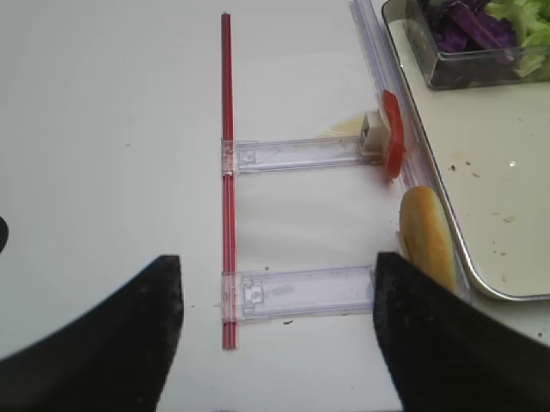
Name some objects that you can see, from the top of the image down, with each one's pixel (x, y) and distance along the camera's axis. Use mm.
purple cabbage: [456, 26], 460 mm
clear plastic container: [440, 69], 429 mm
red and white clip: [382, 129], 367 mm
clear plastic strip: [240, 157], 409 mm
bread bun: [424, 227], 263 mm
clear plastic strip: [249, 296], 334 mm

